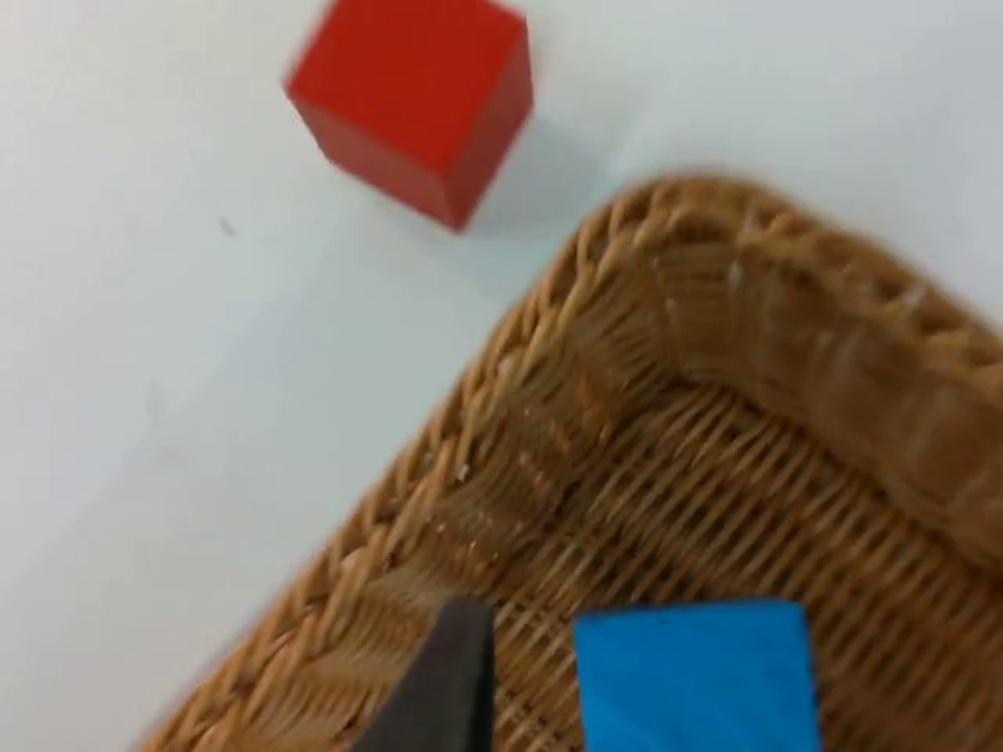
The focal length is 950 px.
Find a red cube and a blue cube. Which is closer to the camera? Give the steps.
Red cube: pixel (411, 104), depth ~ 24.7 cm
Blue cube: pixel (698, 674), depth ~ 21.0 cm
Comparison: 21.0 < 24.7
Closer to the camera: blue cube
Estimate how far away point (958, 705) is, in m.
0.26
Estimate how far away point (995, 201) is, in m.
0.28
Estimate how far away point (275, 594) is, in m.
0.28
